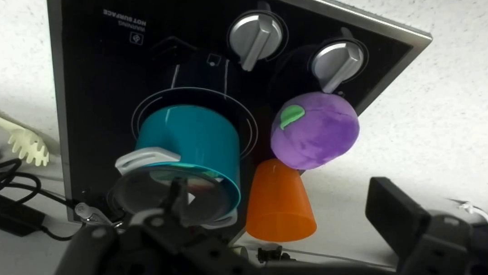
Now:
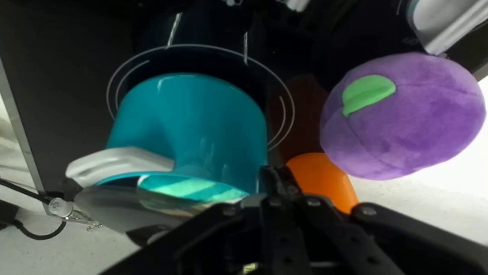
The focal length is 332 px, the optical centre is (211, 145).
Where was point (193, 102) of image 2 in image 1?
[191, 122]
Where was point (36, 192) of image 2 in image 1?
[65, 199]
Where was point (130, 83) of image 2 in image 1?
[148, 111]
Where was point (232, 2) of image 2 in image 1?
[213, 64]
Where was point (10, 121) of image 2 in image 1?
[59, 140]
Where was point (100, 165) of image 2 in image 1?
[137, 158]
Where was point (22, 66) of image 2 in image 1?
[78, 101]
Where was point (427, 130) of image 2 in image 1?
[323, 135]
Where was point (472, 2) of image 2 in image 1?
[340, 66]
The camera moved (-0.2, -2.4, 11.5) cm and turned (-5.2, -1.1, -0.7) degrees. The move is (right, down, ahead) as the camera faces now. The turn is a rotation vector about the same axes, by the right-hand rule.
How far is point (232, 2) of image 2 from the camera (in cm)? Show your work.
Match in image 1: (213, 64)
Lens distortion: small
Corrected for the turn = (213, 64) rotated by (5.2, 1.1, 0.7) degrees = (221, 31)
Disparity in y = 31 - 2 = 29 px
Pixels from centre = 31 - 145 = -114 px
Depth = (focal length * move down - pixels from centre * move ahead) / disparity = (332 * (-2.4) - (-114) * 11.5) / 29 = (-796.8 - (-1311)) / 29 = 514.2 / 29 = 17.7 cm
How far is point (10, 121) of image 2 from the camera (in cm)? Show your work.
Match in image 1: (59, 140)
Lens distortion: small
Corrected for the turn = (59, 140) rotated by (5.2, 1.1, 0.7) degrees = (66, 108)
Disparity in x = 66 - 10 = 56 px
Pixels from centre = 66 - 211 = -145 px
Depth = (focal length * move right - pixels from centre * move ahead) / disparity = (332 * (-0.2) - (-145) * 11.5) / 56 = (-66.4 - (-1667.5)) / 56 = 1601.1 / 56 = 28.6 cm
